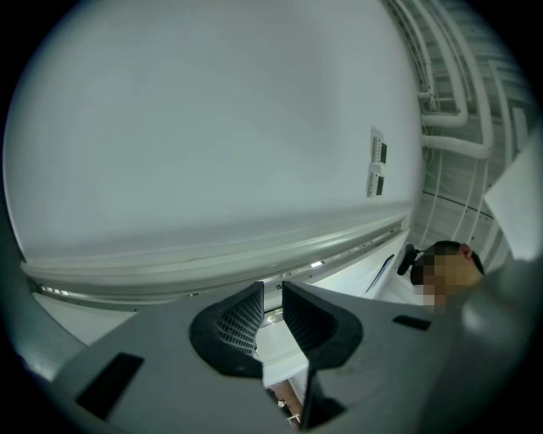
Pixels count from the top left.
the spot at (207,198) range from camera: 0.19 m.
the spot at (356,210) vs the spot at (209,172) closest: The spot at (209,172).
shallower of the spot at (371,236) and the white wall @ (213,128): The white wall @ (213,128).
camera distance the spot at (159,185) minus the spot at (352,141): -0.11 m.
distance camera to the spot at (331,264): 0.33 m.
